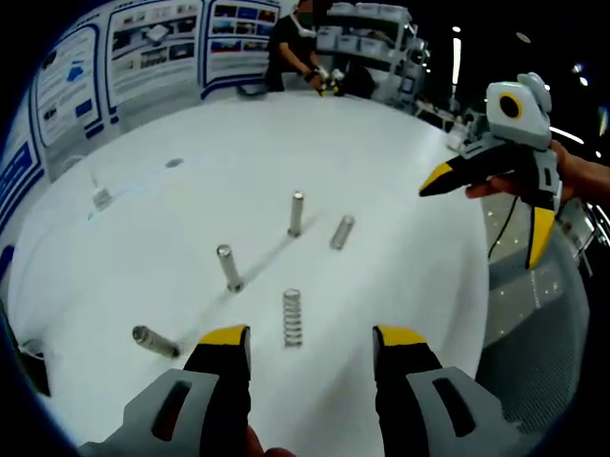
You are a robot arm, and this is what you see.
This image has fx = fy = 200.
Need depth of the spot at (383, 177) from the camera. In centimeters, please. Around 37.4cm.
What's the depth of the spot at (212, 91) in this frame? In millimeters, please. Around 1578mm.
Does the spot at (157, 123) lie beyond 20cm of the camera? Yes.
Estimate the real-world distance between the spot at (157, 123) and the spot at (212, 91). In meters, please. Around 1.531m.
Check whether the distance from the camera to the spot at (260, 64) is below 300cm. Yes.
